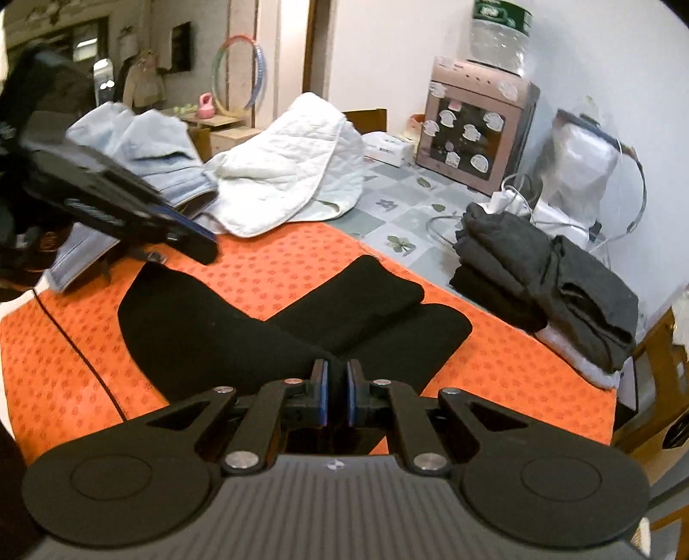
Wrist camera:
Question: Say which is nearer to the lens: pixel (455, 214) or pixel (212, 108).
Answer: The nearer one is pixel (455, 214).

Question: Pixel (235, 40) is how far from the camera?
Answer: Its depth is about 229.9cm.

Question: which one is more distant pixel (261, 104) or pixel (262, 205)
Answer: I'd go with pixel (261, 104).

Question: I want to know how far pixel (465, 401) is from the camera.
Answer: Around 8.1cm.

